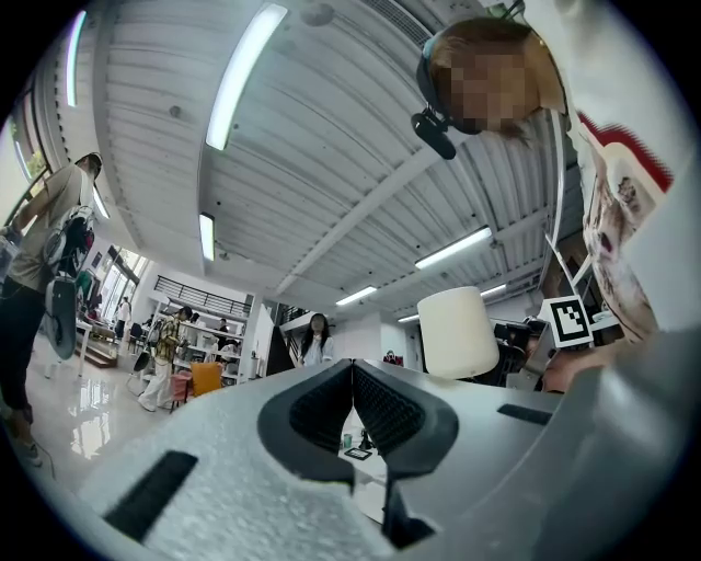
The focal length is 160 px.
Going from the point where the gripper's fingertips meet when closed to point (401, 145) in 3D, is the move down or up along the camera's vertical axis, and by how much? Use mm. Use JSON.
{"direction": "up", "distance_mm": 1442}

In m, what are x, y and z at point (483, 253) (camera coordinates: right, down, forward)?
(2.779, -0.533, 2.902)

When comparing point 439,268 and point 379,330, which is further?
point 379,330

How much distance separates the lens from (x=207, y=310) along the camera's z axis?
9.869ft

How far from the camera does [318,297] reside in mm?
4856

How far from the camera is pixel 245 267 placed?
3.474m

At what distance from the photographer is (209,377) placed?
1490mm

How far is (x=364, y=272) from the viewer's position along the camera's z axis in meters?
3.613

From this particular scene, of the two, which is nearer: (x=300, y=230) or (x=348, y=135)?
(x=348, y=135)

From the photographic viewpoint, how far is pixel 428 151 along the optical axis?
133.4 cm

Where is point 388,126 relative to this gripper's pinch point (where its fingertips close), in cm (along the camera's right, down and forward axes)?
(35.4, -152.9, 113.0)

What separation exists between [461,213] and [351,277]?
2572mm

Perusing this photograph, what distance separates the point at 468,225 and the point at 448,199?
689 millimetres

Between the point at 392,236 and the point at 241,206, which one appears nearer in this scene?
the point at 241,206

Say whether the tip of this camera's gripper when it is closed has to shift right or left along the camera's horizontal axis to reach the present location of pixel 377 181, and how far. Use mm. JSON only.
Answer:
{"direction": "right", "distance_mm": 308}

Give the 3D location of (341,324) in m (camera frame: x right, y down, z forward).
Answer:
(-0.397, 1.897, 6.676)

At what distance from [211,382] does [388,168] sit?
3.295 meters

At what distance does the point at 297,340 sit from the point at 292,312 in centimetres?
160.8

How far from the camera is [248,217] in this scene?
7.235 feet

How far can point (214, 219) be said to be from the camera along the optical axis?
1750 mm

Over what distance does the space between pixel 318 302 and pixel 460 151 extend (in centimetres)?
501.7

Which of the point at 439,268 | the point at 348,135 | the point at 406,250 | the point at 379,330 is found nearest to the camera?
the point at 348,135

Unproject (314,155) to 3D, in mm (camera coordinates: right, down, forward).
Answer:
(-383, -1328, 1505)

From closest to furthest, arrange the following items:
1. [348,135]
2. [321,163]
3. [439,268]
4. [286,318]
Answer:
[348,135]
[321,163]
[439,268]
[286,318]

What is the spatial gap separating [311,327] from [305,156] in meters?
1.938

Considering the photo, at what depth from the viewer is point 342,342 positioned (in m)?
6.334

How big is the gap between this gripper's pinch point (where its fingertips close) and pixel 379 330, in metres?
5.591
